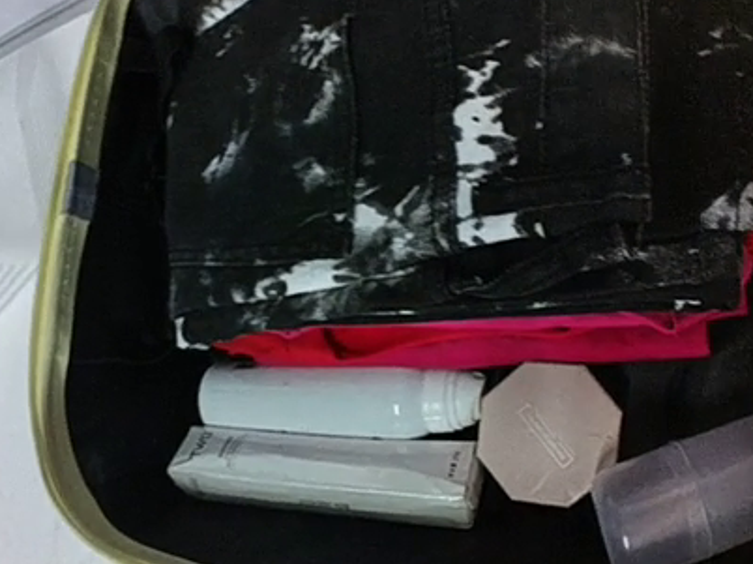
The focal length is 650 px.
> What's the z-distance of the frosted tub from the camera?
8.2 inches
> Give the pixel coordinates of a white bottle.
341,400
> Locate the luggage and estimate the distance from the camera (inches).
55,317, 12.7 inches
